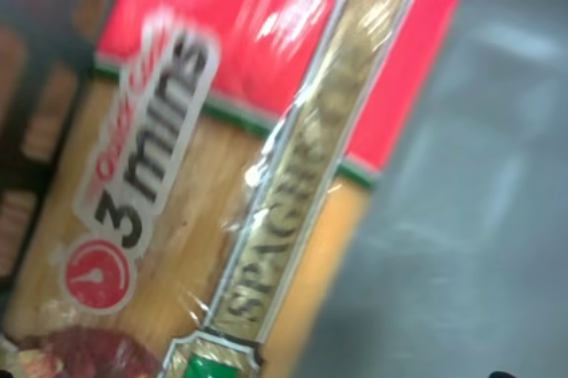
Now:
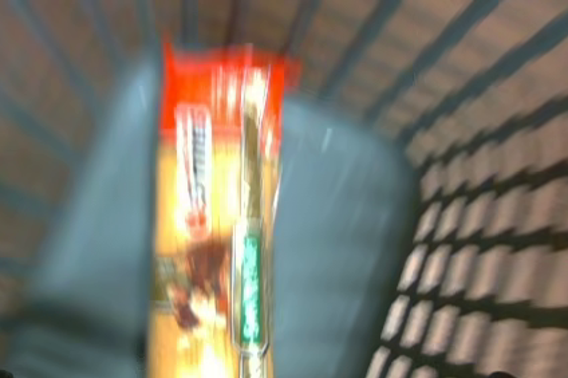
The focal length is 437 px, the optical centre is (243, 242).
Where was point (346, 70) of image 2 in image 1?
out of view
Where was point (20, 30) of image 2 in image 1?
out of view
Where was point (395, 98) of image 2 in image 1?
out of view
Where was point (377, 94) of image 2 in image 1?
out of view
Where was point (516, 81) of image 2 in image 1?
out of view
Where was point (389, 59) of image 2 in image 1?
out of view
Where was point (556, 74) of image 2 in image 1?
out of view
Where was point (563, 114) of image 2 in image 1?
out of view
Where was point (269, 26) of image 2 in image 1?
out of view
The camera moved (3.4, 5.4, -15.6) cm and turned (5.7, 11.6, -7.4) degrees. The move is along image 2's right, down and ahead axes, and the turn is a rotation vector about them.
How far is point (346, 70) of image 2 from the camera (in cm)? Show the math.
Match in image 1: out of view, so can't triangulate
Depth: about 25.4 cm
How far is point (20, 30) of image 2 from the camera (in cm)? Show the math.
Match in image 1: out of view, so can't triangulate
Depth: about 18.9 cm
